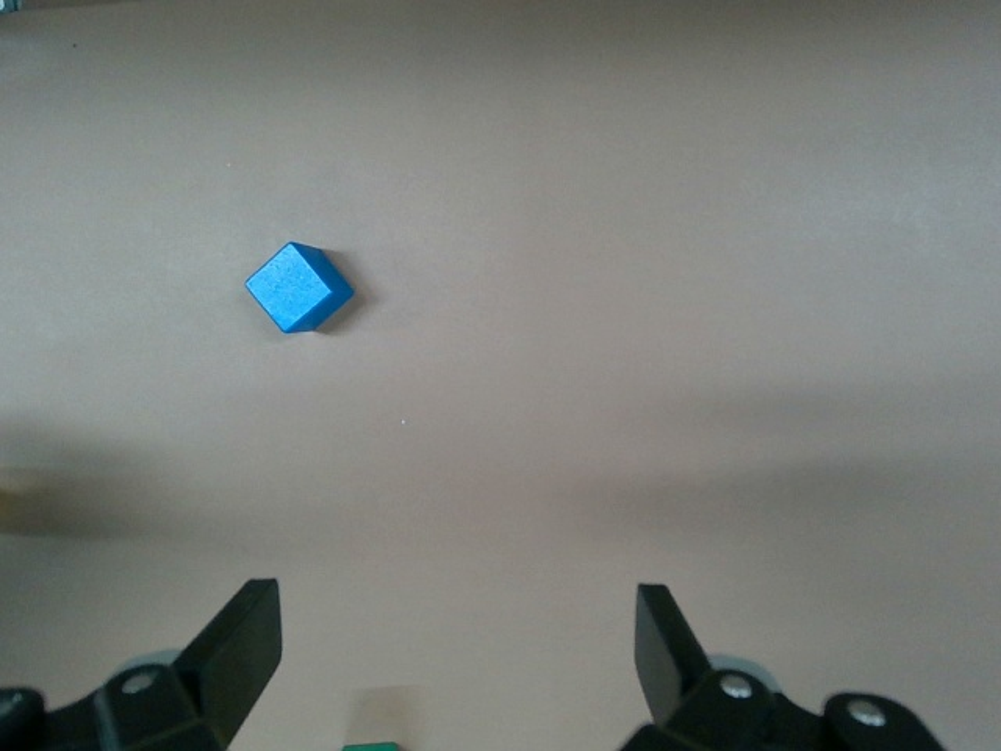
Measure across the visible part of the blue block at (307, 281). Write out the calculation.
Physical span ~ 6.2 cm
Opposite edges: (268, 314), (330, 262)
Span in pixels = sqrt((330 - 268)**2 + (314 - 262)**2) = 81 px
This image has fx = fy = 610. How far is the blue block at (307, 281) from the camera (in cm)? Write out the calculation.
Distance = focal length * physical span / span in pixels = 610 * 6.2 / 81 = 46.7 cm
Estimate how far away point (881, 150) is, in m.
0.44
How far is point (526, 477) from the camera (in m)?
0.49
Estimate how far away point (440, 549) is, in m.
0.51
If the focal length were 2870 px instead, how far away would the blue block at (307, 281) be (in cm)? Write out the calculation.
Distance = focal length * physical span / span in pixels = 2870 * 6.2 / 81 = 219.7 cm
